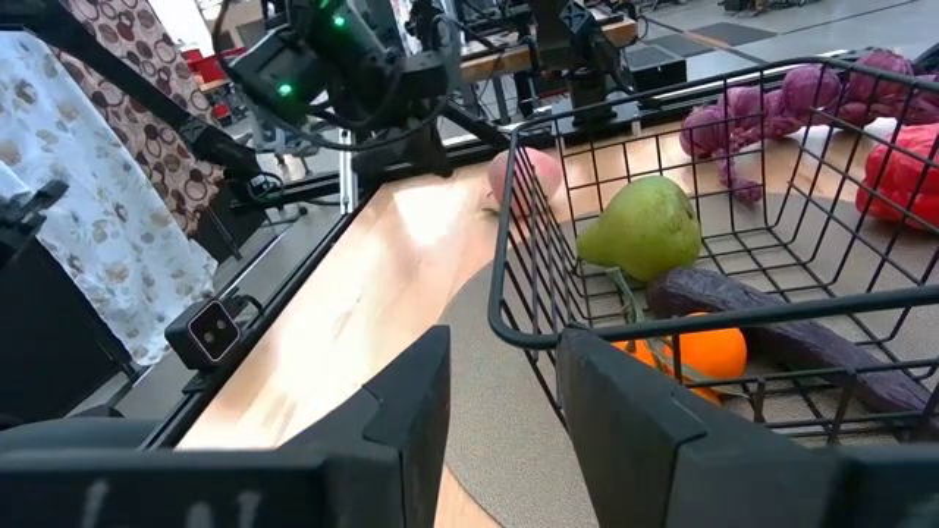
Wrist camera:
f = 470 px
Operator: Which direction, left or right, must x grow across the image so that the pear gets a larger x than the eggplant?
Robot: left
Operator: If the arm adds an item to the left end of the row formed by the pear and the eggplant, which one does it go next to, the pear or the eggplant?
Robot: the pear
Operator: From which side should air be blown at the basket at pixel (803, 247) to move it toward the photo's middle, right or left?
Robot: right
